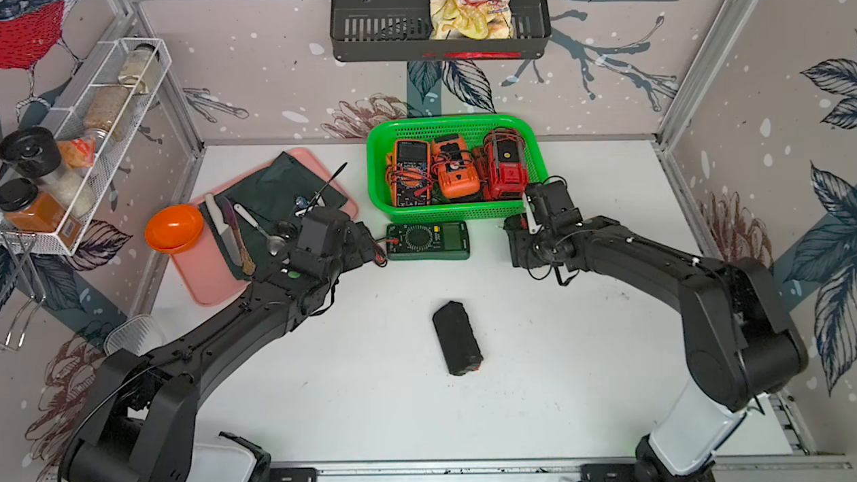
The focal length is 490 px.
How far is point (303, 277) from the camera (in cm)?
64.6
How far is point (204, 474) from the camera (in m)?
0.54
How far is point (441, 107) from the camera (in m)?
1.23
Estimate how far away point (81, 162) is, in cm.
69.6
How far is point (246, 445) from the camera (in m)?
0.66
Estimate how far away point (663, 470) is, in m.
0.64
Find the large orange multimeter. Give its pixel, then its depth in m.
(457, 174), 1.047 m
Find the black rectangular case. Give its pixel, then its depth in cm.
(462, 351), 87.0 cm
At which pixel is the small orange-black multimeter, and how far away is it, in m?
(409, 163), 1.068 m
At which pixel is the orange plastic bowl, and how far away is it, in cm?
(175, 228), 101.5 cm
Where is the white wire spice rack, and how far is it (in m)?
(71, 154), 0.695 m
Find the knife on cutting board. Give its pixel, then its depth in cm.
(224, 217), 108.2 cm
